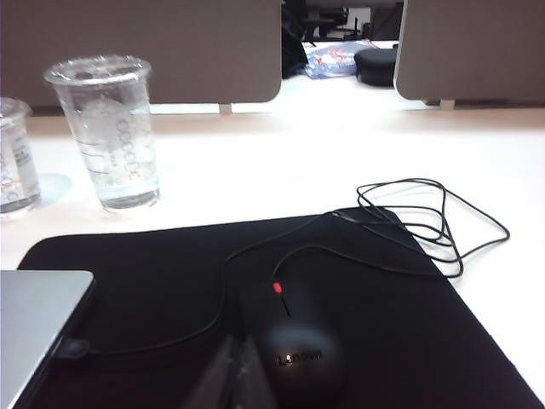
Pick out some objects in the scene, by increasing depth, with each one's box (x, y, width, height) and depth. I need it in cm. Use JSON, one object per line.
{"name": "black computer mouse", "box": [240, 280, 106, 126], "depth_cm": 23.0}
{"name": "black mouse pad", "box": [19, 216, 524, 193], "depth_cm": 26.6}
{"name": "silver laptop", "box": [0, 270, 94, 139], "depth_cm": 27.1}
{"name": "clear plastic cup", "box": [43, 55, 116, 158], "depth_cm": 34.9}
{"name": "clear plastic cup", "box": [0, 97, 40, 120], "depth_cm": 40.5}
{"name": "gray desk divider panel", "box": [394, 0, 151, 101], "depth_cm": 63.3}
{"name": "gray desk divider panel", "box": [1, 0, 280, 107], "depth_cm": 63.5}
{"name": "clear plastic bag", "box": [303, 40, 73, 39], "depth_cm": 94.3}

